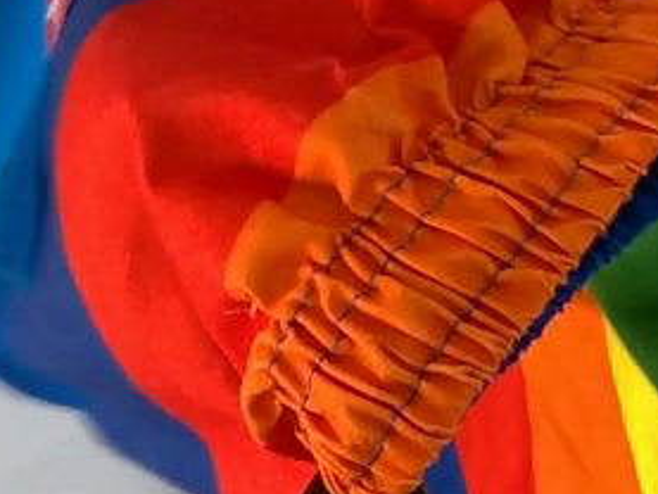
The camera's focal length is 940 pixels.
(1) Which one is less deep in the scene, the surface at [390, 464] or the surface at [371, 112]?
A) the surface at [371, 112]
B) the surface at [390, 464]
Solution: B)
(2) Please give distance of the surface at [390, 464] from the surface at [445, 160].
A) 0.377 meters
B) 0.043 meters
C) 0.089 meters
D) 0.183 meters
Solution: B)
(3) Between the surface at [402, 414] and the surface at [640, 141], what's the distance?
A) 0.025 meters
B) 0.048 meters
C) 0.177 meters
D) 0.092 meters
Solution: B)
